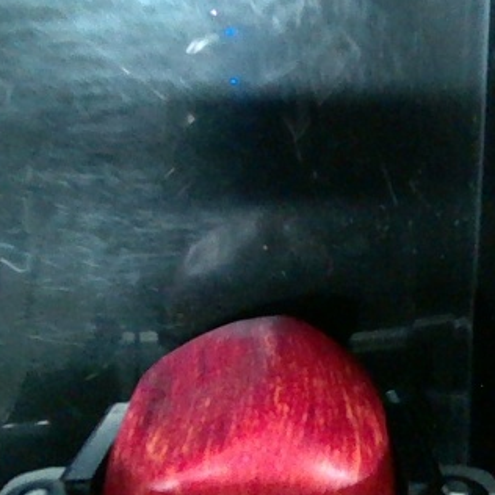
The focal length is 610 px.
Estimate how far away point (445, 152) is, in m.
0.167
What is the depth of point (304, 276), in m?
0.175
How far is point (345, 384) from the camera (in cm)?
13.4
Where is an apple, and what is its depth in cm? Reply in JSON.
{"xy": [252, 461], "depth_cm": 11.2}
